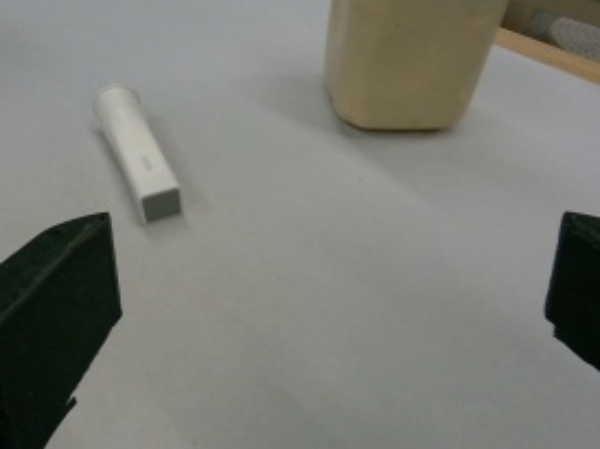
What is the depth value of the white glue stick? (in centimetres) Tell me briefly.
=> 22.1 centimetres, roughly.
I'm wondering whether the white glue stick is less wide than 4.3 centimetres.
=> Yes
